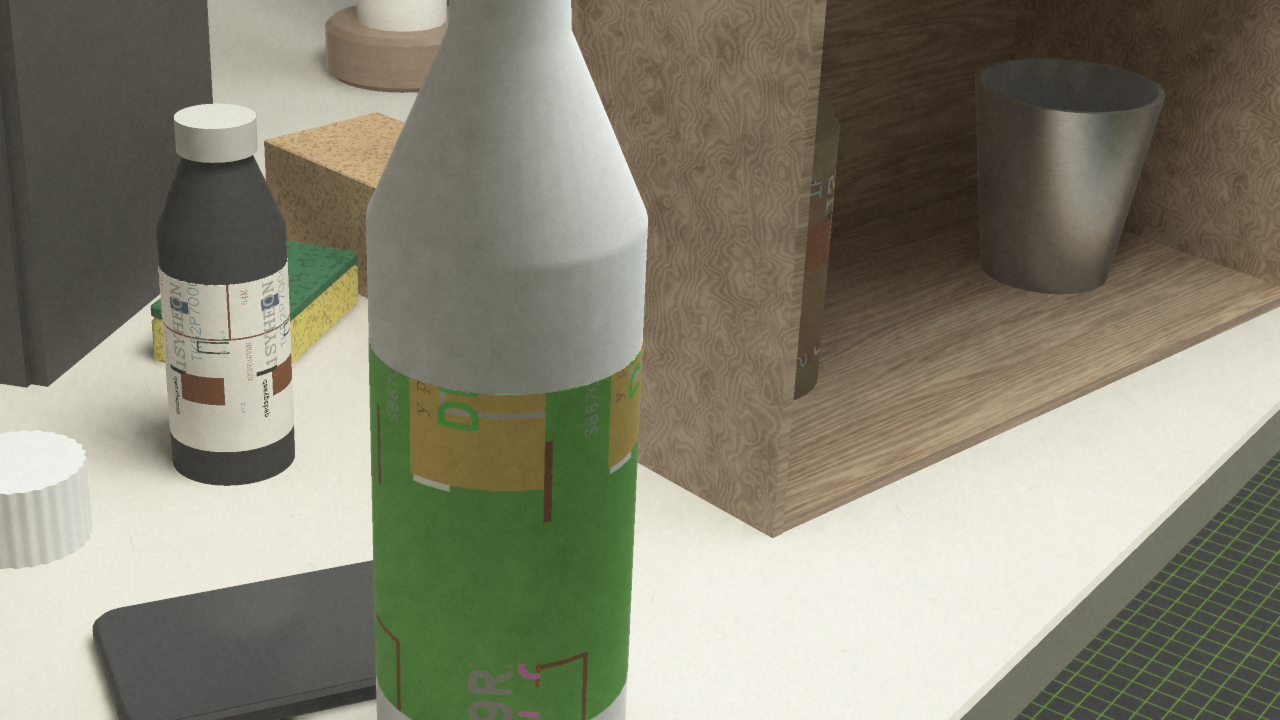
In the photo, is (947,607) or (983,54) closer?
(947,607)

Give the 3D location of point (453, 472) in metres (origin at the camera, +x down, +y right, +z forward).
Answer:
(0.030, -0.050, 0.515)

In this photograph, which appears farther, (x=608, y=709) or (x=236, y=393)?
(x=236, y=393)

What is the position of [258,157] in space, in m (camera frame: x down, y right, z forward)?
(-0.116, -0.218, 1.101)

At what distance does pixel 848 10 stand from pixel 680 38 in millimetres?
273

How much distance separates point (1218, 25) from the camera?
3.153 ft

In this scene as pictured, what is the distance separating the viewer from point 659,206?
73.6cm

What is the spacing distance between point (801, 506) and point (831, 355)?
14.2 cm

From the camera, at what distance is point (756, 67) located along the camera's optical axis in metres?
0.68

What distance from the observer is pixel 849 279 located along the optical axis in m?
0.96

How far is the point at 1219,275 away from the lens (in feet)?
3.23

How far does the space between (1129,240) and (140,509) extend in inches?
21.52

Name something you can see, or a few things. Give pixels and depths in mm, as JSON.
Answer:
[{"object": "bottle", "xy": [225, 305], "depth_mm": 725}]

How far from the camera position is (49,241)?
2.668ft

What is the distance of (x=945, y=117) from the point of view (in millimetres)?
1039

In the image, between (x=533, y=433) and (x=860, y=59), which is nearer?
(x=533, y=433)

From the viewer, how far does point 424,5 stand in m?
1.22

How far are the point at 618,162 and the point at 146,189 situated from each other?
0.45 meters
